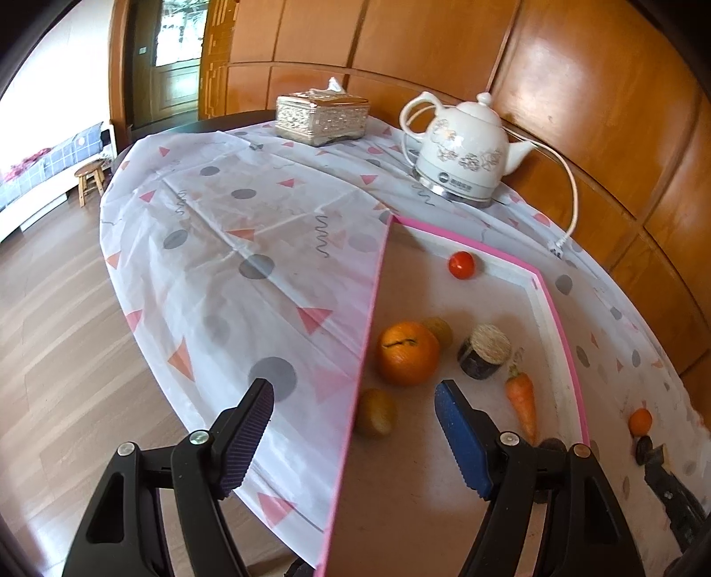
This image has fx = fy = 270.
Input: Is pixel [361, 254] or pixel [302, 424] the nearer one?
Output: Pixel [302, 424]
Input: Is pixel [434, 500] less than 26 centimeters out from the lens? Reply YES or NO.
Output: YES
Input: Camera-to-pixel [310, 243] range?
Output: Around 25.3 centimeters
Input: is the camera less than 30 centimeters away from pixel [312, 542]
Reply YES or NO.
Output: YES
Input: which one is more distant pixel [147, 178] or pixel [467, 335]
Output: Pixel [147, 178]
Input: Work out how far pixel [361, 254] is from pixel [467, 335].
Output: Around 12.3 centimeters
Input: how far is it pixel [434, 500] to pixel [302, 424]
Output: Around 9.3 centimeters
